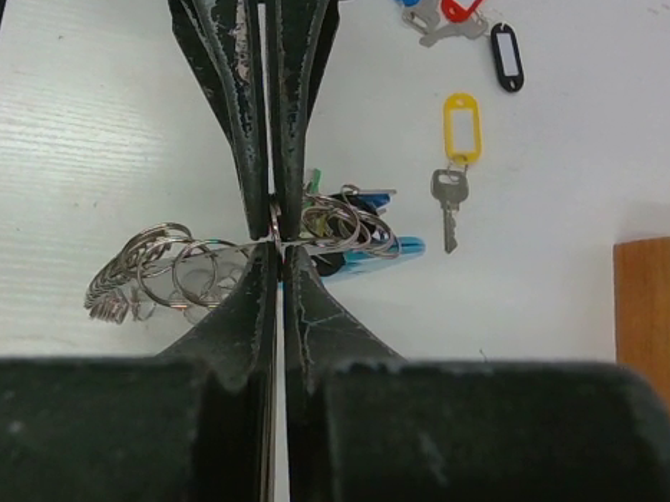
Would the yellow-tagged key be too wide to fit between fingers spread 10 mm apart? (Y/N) Y
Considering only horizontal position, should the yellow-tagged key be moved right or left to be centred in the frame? left
